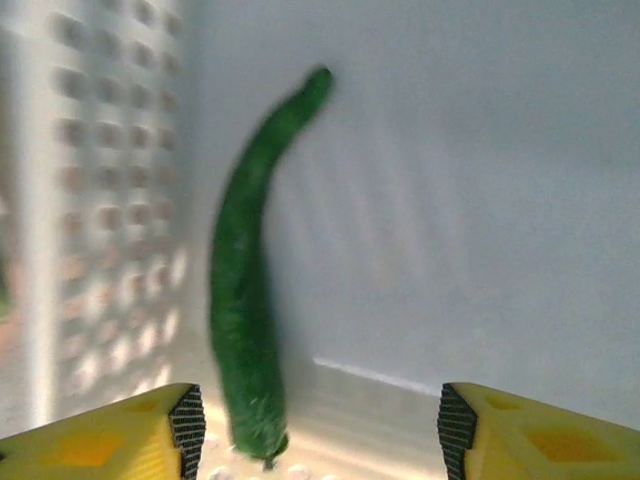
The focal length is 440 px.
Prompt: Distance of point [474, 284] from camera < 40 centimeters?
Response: Yes

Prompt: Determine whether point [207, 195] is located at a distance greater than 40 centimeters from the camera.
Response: No

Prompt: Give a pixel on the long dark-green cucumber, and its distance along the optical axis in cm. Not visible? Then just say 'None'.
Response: [246, 296], 18 centimeters

